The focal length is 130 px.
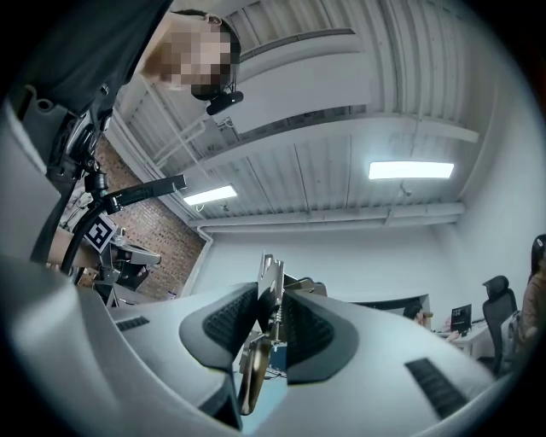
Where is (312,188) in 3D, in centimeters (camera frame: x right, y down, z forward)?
(63.1, -44.2, 197.9)

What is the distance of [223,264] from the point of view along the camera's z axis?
99.21 inches

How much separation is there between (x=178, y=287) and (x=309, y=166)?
3.47 meters

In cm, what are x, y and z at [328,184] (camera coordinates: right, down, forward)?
(85.4, -47.7, 185.3)

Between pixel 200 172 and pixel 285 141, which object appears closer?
pixel 285 141

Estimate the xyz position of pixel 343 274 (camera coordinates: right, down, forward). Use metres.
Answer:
(1.087, 0.908, 1.749)

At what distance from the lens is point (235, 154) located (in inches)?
56.90

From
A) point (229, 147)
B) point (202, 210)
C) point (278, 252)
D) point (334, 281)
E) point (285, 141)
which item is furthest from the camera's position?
point (202, 210)

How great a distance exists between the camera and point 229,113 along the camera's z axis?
41.84 inches

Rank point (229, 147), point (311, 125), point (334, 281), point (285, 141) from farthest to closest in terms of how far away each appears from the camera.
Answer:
point (334, 281), point (229, 147), point (285, 141), point (311, 125)

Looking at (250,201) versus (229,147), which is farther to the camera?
(250,201)

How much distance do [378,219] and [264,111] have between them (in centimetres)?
196.7

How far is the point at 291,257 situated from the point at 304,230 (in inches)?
24.18

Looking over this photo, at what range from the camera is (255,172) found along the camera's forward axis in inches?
77.45

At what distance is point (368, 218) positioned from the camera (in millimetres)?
1587

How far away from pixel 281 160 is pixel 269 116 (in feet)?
2.35

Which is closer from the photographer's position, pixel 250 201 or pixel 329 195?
pixel 329 195

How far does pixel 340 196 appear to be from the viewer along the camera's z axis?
1.97 metres

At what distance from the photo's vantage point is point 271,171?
6.201 feet

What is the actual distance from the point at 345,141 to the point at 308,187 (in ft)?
2.87

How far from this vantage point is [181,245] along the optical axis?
249.3 cm

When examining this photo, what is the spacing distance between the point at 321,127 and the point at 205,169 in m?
1.60

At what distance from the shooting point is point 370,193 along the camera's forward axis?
1.75 m
